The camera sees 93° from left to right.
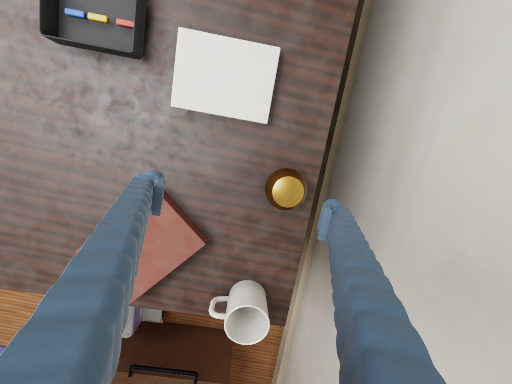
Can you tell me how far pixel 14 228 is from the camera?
1.716ft

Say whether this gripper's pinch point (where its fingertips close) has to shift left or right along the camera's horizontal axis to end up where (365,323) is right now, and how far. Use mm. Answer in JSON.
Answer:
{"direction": "right", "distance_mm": 55}

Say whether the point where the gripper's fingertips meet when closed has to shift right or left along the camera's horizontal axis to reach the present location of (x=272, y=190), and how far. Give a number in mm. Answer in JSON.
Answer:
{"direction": "right", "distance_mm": 49}

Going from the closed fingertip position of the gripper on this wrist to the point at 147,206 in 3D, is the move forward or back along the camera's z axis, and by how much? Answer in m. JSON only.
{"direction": "back", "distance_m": 0.115}

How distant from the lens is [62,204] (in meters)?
0.515

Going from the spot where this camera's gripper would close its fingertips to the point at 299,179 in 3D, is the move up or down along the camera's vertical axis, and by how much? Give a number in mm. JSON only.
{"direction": "up", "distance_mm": 39}

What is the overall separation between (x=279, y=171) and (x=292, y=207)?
79 mm

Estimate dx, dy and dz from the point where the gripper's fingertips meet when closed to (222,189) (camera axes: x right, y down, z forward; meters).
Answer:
(-0.056, -0.019, 0.216)

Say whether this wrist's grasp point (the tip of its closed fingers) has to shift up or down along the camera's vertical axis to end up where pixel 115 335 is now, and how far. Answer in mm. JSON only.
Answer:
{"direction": "down", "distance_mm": 31}

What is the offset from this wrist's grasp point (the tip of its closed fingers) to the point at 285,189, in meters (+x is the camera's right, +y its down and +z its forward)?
(0.074, -0.019, 0.176)

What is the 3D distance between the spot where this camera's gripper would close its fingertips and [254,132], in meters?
0.237

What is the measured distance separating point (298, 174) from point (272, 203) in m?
0.080

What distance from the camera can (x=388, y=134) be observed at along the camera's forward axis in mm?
775

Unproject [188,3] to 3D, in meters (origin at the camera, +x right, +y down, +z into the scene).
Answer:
(-0.125, -0.348, 0.447)

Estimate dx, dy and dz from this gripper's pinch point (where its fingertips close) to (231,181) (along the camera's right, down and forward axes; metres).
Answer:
(-0.037, -0.036, 0.213)

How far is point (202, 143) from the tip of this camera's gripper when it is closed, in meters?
0.245

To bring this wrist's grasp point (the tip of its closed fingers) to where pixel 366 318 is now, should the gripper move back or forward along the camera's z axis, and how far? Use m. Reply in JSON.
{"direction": "back", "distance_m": 0.213}

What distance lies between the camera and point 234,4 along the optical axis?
17.70 inches

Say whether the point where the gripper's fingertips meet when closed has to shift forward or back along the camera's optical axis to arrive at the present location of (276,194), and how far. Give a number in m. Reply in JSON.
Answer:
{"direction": "forward", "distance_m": 0.183}

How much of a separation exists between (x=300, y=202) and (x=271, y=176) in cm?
8.1
